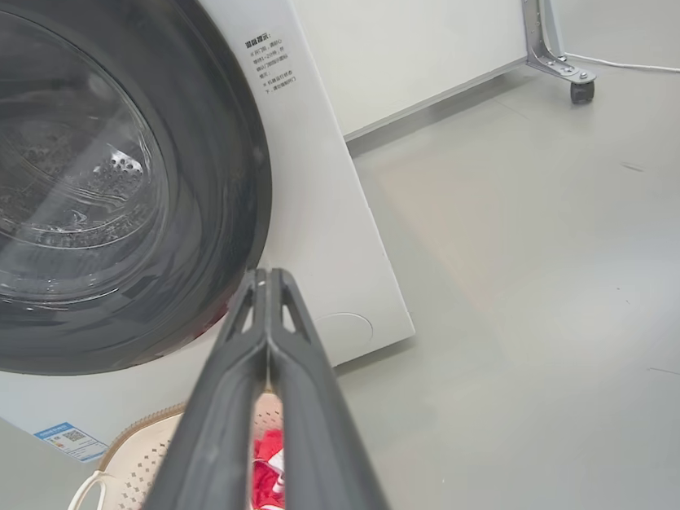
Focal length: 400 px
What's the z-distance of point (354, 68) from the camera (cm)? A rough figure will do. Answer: approx. 98 centimeters
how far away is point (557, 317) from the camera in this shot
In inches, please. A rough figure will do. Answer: approx. 23 inches
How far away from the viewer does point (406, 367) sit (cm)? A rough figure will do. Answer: approx. 61 centimeters
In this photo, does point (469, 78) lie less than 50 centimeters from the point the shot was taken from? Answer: no
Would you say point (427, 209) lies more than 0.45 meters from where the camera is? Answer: yes
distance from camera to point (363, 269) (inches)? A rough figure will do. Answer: approx. 20 inches
